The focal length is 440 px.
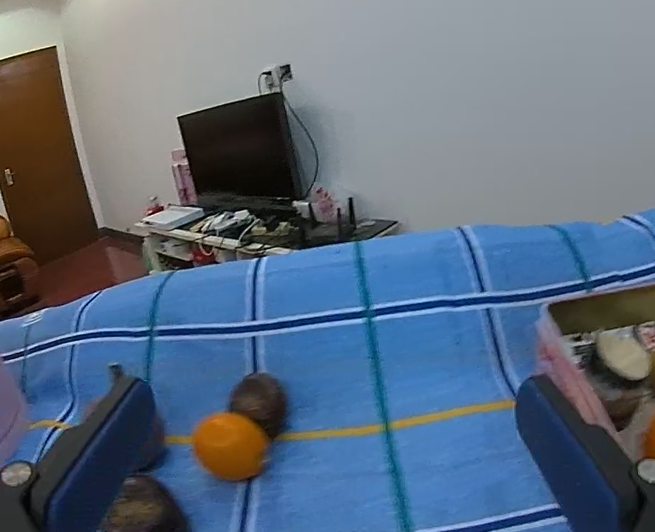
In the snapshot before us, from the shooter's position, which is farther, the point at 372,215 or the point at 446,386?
the point at 372,215

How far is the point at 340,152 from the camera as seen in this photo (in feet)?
5.459

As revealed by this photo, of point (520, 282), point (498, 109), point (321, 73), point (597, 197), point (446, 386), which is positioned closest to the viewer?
point (446, 386)

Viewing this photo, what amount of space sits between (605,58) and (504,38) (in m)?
0.310

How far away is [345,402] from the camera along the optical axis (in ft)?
0.836

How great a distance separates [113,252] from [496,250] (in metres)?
3.796

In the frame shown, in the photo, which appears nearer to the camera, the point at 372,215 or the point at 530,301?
the point at 530,301

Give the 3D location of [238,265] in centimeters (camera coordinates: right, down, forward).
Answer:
(-6.9, 0.0, 33.3)

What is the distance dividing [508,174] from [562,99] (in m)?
0.301

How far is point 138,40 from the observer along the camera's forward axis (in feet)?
7.702

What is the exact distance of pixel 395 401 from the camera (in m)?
0.248

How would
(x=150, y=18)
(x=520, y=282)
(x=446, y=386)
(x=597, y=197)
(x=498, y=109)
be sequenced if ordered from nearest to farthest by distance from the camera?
(x=446, y=386)
(x=520, y=282)
(x=597, y=197)
(x=498, y=109)
(x=150, y=18)

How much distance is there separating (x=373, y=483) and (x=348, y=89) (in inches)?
60.03

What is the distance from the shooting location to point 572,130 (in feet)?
3.472

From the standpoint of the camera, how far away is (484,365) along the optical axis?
25.8 cm

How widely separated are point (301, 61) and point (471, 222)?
916 millimetres

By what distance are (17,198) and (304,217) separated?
334.3cm

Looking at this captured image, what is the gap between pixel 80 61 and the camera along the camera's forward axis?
123.19 inches

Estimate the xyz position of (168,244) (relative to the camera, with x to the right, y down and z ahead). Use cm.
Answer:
(-85.1, -11.3, 221.8)

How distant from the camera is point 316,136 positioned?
1711mm

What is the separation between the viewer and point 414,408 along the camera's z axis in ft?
0.794

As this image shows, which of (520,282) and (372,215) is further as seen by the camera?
(372,215)

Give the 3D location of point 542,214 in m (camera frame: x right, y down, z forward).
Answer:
(0.664, -0.157, 1.226)
